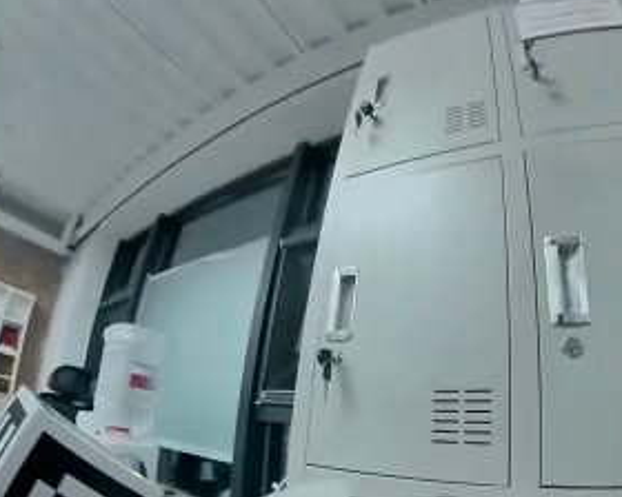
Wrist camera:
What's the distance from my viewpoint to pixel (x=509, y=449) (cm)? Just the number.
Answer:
24.3
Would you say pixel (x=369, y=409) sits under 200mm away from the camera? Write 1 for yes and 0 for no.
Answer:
0
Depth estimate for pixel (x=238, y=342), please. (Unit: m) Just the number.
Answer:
1.832
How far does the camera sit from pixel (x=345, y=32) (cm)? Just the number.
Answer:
182.1
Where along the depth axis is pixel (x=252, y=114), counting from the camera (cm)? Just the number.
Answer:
213.3
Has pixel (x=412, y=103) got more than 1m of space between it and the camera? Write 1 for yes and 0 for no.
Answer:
0
